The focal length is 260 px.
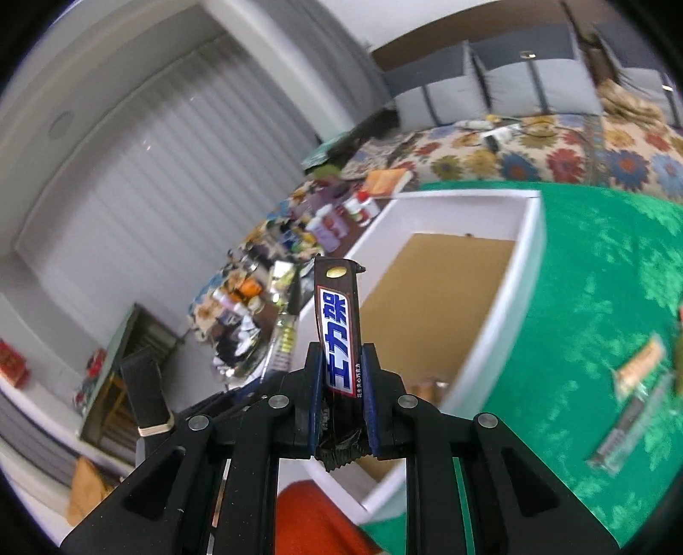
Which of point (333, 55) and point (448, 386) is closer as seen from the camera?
point (448, 386)

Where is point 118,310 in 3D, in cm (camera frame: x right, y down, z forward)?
(-235.4, 29.9, 208.5)

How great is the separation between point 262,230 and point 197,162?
1.889 meters

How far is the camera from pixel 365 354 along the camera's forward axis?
0.105 meters

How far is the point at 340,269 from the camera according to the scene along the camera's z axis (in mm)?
120

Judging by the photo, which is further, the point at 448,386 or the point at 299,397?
the point at 448,386

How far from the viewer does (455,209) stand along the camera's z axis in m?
0.446

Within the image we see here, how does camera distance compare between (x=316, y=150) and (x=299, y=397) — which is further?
(x=316, y=150)

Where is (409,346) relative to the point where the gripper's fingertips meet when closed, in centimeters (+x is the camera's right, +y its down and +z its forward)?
(11.2, 6.4, 27.1)

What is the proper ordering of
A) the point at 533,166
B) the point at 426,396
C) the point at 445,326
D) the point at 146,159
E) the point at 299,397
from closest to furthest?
the point at 299,397
the point at 426,396
the point at 445,326
the point at 533,166
the point at 146,159

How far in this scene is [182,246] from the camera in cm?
249.6

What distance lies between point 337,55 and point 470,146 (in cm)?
111.7

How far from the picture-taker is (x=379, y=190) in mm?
942

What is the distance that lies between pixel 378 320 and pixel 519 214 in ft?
1.026

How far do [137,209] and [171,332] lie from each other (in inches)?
55.49

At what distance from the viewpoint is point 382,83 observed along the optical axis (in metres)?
1.407

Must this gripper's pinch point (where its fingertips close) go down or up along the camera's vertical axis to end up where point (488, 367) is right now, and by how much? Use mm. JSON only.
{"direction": "down", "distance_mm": 61}

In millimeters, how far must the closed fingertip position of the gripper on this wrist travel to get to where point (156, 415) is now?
142

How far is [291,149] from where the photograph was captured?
9.394 ft

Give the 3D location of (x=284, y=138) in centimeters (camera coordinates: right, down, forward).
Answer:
(-64.5, -172.6, 278.1)

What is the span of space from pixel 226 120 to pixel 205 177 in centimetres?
71.5

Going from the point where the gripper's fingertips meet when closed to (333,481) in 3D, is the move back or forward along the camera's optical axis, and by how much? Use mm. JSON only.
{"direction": "forward", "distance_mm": 89}

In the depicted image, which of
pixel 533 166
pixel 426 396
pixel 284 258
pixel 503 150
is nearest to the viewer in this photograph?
pixel 426 396

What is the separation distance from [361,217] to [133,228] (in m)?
2.548

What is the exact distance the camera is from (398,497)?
0.192 metres

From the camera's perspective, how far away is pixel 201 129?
2.265 metres

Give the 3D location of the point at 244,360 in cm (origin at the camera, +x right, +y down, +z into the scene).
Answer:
(-26.1, 22.0, 68.6)
